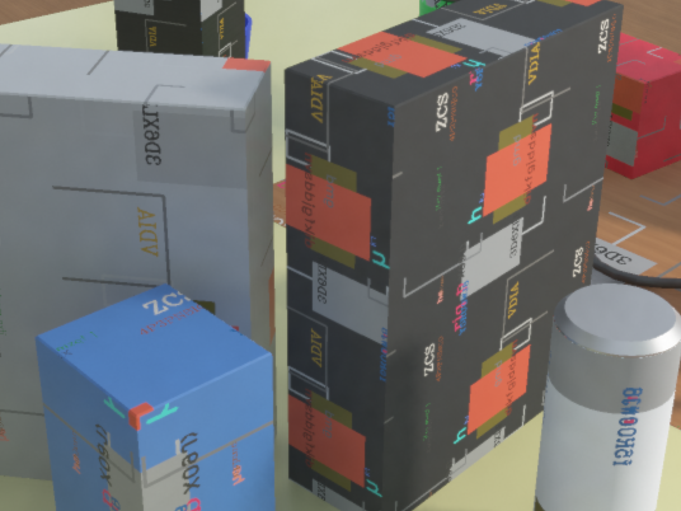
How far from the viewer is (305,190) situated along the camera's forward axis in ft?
1.868

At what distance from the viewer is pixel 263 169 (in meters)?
0.592

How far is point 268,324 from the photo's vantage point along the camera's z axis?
0.638 metres

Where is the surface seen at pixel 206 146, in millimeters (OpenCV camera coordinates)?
(-56, -45, 551)

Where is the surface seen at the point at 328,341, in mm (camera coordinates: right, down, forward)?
(-5, 39, 596)

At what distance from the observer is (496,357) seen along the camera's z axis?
64.9 cm

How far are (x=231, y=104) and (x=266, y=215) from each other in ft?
0.255

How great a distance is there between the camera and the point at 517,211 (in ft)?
2.021

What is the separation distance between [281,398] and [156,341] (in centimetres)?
19.0

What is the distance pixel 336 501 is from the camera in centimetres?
63.7

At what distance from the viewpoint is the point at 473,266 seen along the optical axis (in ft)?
1.976

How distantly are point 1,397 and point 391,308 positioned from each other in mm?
202

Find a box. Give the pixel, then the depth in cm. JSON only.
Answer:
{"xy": [437, 235], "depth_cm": 57.1}

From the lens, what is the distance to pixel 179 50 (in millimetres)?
851
